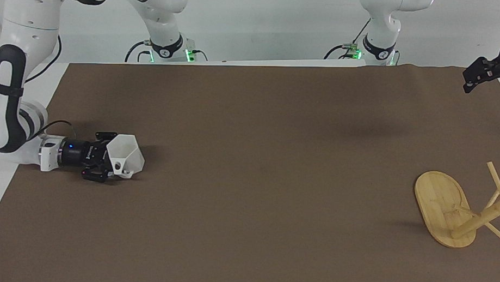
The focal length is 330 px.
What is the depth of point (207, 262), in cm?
84.0
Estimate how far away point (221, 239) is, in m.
0.872
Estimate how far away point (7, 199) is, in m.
0.920
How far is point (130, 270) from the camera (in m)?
0.821
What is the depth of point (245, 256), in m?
0.847
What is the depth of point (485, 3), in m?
1.771
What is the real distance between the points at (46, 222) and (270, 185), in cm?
60.5
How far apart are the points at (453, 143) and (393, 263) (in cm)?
44.9
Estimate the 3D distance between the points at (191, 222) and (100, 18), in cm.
138.0
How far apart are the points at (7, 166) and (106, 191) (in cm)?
31.6
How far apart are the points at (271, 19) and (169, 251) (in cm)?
135.4
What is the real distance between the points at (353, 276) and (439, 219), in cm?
28.5
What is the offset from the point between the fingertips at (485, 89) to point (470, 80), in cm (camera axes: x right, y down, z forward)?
-6.9, -1.3, -5.7
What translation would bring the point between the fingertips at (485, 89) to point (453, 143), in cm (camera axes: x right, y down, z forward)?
8.6, 13.3, 28.9
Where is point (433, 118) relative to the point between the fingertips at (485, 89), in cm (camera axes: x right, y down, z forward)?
4.6, 5.2, 33.8
